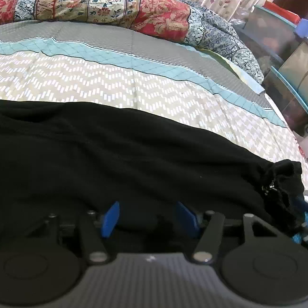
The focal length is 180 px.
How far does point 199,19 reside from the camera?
597 mm

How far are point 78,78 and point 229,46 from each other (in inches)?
29.30

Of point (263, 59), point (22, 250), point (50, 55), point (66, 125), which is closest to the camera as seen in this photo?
point (22, 250)

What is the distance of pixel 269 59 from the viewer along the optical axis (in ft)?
2.671

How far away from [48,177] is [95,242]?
0.110m

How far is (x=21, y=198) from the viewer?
0.123 metres

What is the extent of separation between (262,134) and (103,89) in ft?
1.427

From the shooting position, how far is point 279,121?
1.934 ft

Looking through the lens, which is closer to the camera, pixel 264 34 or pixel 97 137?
pixel 97 137

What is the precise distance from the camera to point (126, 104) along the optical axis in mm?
293

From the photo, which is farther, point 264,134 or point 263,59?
point 263,59

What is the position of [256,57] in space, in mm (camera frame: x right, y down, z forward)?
(674, -649, 897)

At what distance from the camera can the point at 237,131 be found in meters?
0.374

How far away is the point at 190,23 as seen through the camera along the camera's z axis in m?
0.574

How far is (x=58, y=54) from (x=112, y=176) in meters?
0.327

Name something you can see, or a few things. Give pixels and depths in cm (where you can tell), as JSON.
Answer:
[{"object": "patterned bedspread", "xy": [98, 80], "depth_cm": 30.3}, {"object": "rolled floral quilt", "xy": [103, 11]}]

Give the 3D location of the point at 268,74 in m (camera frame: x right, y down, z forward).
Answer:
(0.693, -0.490, 0.829)

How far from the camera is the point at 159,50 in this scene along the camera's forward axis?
0.501 metres
